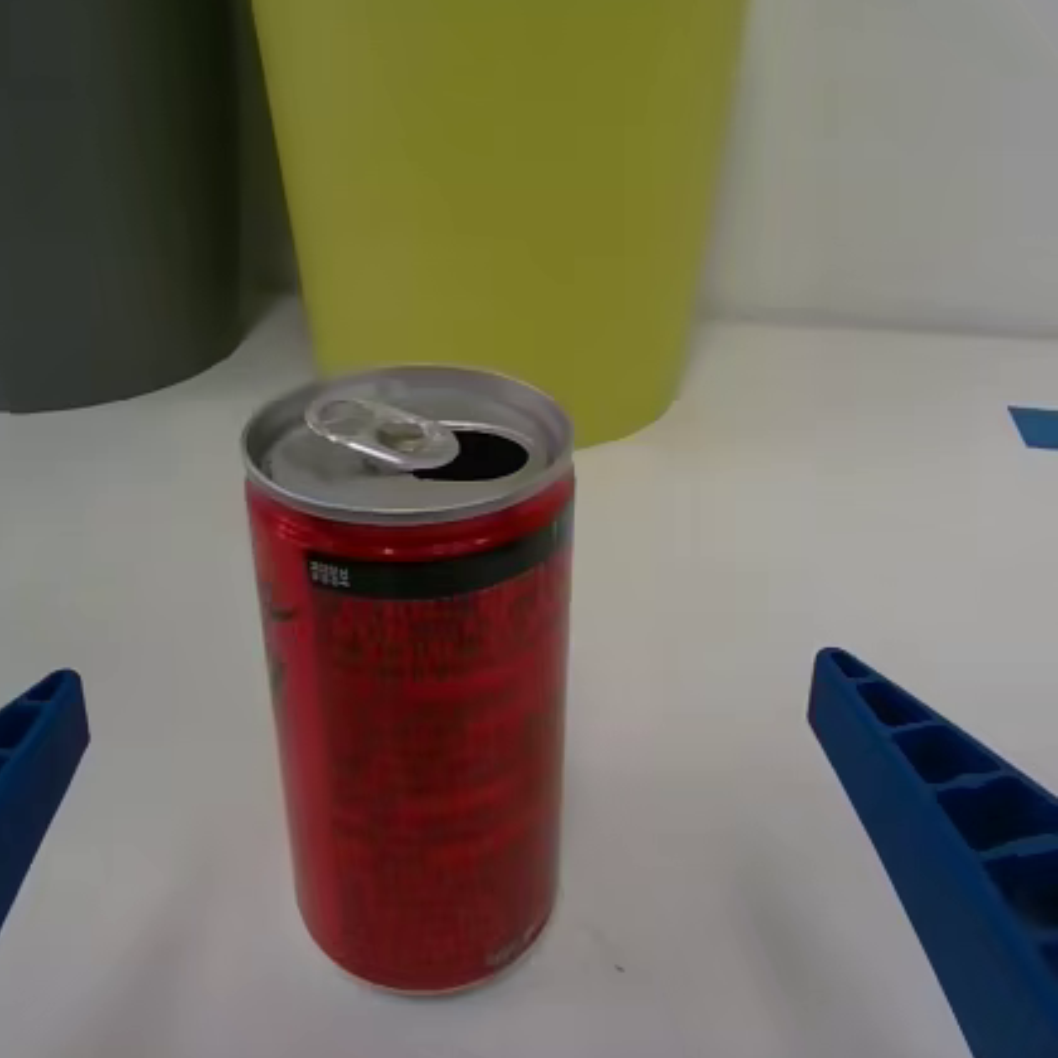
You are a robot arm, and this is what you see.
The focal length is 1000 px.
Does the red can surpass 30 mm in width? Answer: yes
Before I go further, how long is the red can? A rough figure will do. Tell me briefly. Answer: My estimate is 110 mm.
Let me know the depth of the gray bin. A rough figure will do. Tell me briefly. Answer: I'd say 358 mm.
